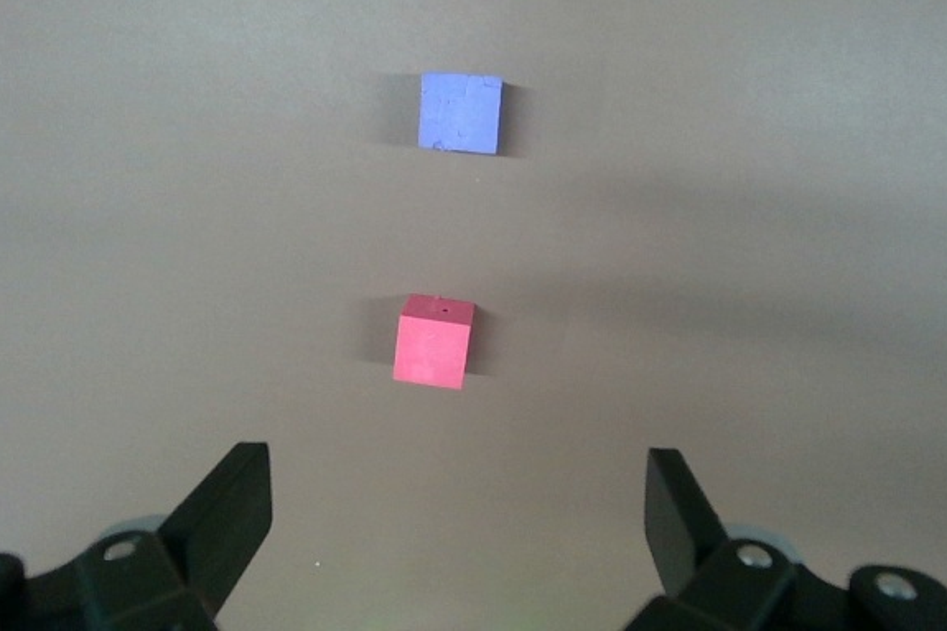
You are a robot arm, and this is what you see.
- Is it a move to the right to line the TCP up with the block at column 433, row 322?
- No.
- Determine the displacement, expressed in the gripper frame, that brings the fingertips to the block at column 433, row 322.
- 4.5 centimetres to the left, then 3.7 centimetres down, then 37.1 centimetres forward.
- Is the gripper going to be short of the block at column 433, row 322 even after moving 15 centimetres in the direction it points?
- Yes.
